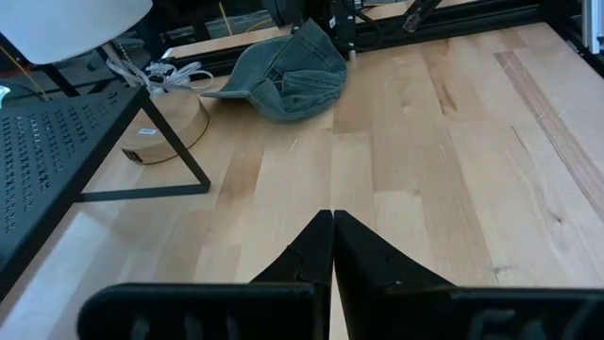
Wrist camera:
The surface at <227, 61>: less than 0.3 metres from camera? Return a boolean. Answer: false
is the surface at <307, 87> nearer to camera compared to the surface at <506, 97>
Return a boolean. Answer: false
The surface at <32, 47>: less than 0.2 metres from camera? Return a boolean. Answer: false
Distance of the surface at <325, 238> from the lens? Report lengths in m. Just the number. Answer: 0.081
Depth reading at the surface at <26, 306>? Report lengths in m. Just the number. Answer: 0.331
